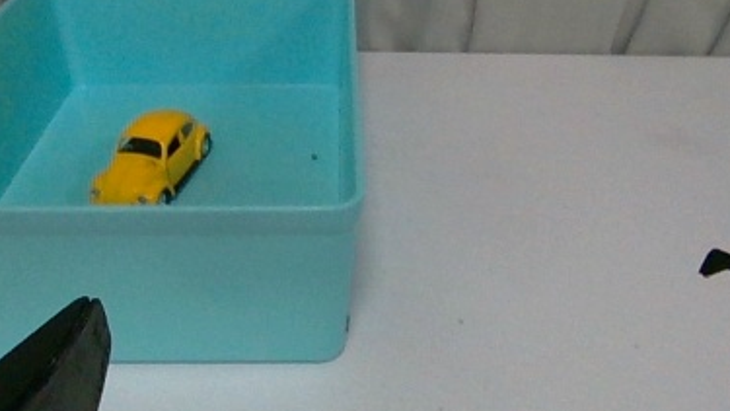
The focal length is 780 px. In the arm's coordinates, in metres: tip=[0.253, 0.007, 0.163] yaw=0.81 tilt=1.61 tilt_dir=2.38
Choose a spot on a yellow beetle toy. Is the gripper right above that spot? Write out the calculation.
Yellow beetle toy: at (152, 156)
Going straight down, the gripper lands: below the picture
Offset right in the picture ≈ -0.122 m
Offset up in the picture ≈ 0.357 m
Picture right, in the arm's axes = (cos(yaw), sin(yaw)) = (cos(0.81), sin(0.81)) = (0.689, 0.724)
Picture up, in the arm's axes = (-sin(yaw), cos(yaw)) = (-0.724, 0.689)
Move = offset right × picture right + offset up × picture up = -0.122 × (0.689, 0.724) + 0.357 × (-0.724, 0.689) = (-0.343, 0.158) m
New position = tip + move = (0.253, 0.007) + (-0.343, 0.158) = (-0.090, 0.165) m
Distance to move = √((-0.343)² + 0.158²) = 0.378 m
Lined up (within 0.02 m)? 0.378 ≥ 0.02, so no
